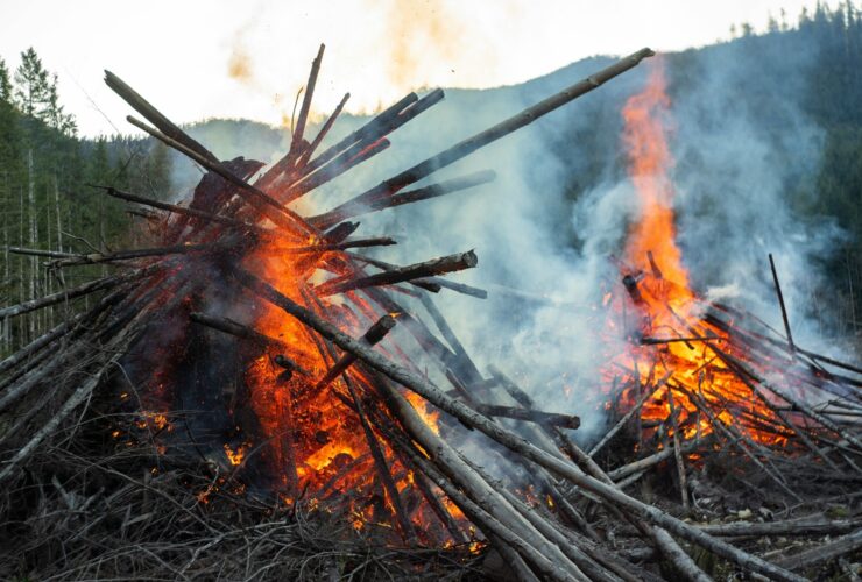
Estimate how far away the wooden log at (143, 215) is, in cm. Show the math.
Opposite edges: (128, 208), (163, 220)
True span ≈ 37.0 cm
Apparent span = sqrt((163 - 128)^2 + (220 - 208)^2) = 37 px
Focal length ≈ 610 px
Depth = focal length * true span / apparent span = 610 * 37.0 / 37 = 610.0 cm
